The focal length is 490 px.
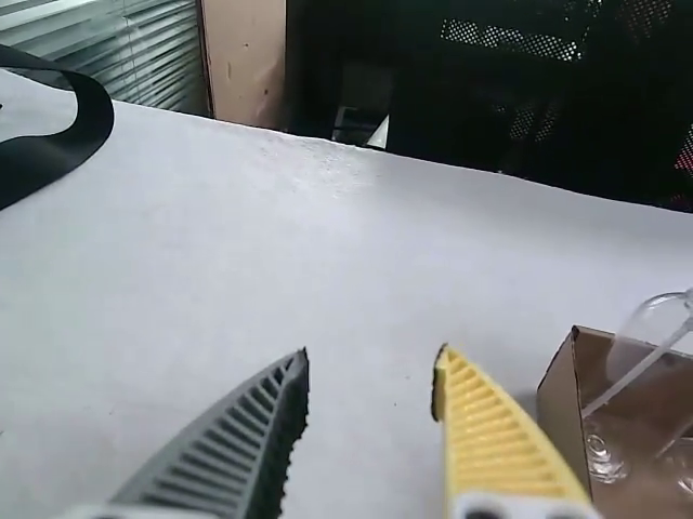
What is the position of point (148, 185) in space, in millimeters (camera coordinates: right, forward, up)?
(-158, 391, 60)

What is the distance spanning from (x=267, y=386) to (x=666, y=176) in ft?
2.070

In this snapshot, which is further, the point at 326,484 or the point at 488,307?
the point at 488,307

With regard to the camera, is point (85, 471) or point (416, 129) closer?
point (85, 471)

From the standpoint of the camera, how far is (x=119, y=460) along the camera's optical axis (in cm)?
22.0

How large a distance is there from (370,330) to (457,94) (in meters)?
0.408

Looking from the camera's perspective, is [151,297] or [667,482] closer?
[667,482]

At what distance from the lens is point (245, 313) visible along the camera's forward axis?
0.297 m

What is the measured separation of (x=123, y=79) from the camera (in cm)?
88.4

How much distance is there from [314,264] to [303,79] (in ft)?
4.497

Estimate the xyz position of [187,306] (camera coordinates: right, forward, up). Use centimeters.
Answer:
(-9.6, 29.6, -2.8)

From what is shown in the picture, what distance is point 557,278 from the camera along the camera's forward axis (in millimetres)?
353

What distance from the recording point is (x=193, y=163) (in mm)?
425

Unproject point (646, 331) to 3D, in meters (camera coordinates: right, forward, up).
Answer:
(0.118, 0.193, -0.028)

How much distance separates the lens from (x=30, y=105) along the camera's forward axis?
1.572 feet

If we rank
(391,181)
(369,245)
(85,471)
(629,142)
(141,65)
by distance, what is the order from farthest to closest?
(141,65)
(629,142)
(391,181)
(369,245)
(85,471)

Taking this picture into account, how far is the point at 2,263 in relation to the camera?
12.06 inches

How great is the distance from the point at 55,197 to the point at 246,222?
0.466ft

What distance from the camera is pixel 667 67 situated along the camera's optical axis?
20.32 inches

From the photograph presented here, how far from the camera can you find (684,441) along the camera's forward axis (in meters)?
0.248

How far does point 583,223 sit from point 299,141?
26.8 centimetres

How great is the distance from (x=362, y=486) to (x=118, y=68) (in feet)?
2.891

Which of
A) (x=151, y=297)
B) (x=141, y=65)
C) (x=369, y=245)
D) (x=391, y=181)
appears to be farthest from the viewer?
(x=141, y=65)
